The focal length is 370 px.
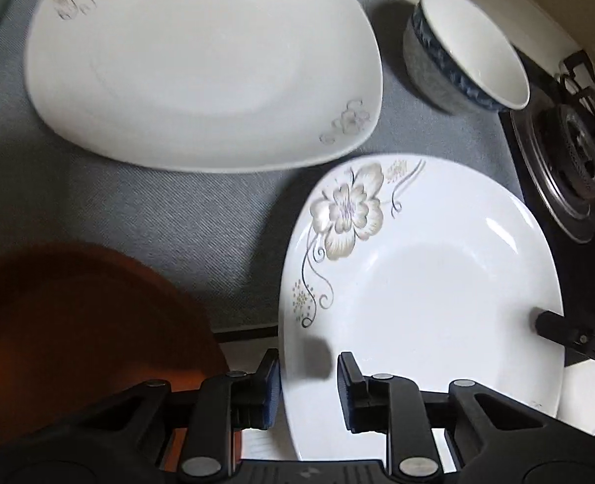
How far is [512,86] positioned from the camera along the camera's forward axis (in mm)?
234

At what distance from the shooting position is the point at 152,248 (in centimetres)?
14.3

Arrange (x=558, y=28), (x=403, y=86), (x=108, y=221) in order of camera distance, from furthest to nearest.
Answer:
(x=558, y=28) > (x=403, y=86) > (x=108, y=221)

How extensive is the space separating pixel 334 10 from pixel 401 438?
0.756ft

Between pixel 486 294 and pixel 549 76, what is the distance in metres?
0.429

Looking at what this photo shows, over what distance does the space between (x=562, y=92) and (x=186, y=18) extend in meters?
0.519

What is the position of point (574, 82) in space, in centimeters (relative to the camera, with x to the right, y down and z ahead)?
(46.9, -28.8, 45.3)

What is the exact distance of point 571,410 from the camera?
256 mm

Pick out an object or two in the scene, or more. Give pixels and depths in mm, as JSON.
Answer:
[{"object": "grey mat", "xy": [167, 218], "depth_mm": 148}, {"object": "larger white flowered plate", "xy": [201, 60], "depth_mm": 173}, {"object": "grey flower", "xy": [348, 209], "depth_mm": 163}, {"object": "blue-patterned bowl", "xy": [463, 50], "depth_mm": 244}, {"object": "brown plate", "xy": [68, 337], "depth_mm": 120}]

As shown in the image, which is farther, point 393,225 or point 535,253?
point 535,253

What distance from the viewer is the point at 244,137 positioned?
161 millimetres

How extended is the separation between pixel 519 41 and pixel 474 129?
293 mm

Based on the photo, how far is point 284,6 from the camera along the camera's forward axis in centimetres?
19.7

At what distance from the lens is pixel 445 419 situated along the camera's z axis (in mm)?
86

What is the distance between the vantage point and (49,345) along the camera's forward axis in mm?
116

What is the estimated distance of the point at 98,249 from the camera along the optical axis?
13.0 centimetres

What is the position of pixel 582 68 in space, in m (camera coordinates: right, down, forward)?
(0.475, -0.311, 0.429)

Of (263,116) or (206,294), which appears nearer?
(206,294)
